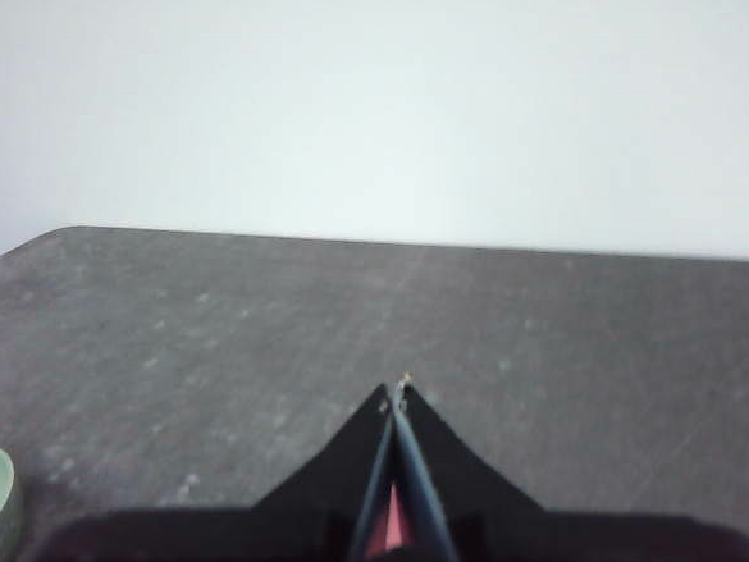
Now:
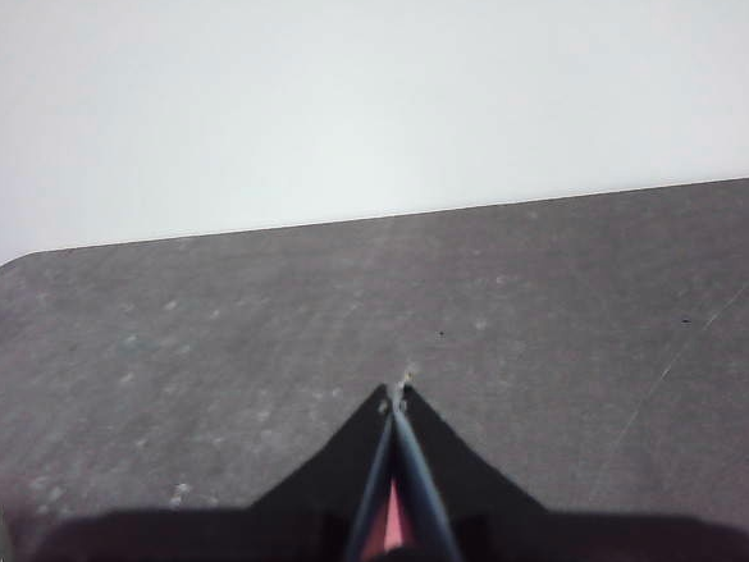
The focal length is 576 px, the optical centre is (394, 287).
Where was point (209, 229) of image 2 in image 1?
[249, 230]
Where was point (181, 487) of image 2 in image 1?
[190, 478]
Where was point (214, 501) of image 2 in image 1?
[221, 497]
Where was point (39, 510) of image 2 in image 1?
[49, 478]
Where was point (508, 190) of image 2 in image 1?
[547, 236]
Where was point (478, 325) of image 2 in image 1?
[502, 365]
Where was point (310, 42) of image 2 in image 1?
[377, 68]
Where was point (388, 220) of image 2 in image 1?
[424, 248]
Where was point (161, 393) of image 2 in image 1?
[183, 382]
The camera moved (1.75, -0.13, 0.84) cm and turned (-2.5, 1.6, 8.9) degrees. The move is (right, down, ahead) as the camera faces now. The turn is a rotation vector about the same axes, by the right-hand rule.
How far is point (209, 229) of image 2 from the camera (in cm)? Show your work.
Same point in image 1: (249, 230)
Lens distortion: small
Corrected for the turn = (249, 230) rotated by (2.5, -1.6, -8.9) degrees = (222, 229)
Disparity in x = 222 - 209 = 13 px
Pixels from centre = 222 - 394 = -172 px
Depth = (focal length * move right - pixels from centre * move ahead) / disparity = (576 * 1.75 - (-172) * 0.84) / 13 = (1008 - (-144.48)) / 13 = 1152.48 / 13 = 88.7 cm
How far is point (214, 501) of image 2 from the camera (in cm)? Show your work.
Same point in image 1: (221, 497)
Lens distortion: small
Corrected for the turn = (221, 497) rotated by (2.5, -1.6, -8.9) degrees = (239, 496)
Disparity in x = 239 - 214 = 25 px
Pixels from centre = 239 - 394 = -155 px
Depth = (focal length * move right - pixels from centre * move ahead) / disparity = (576 * 1.75 - (-155) * 0.84) / 25 = (1008 - (-130.2)) / 25 = 1138.2 / 25 = 45.5 cm
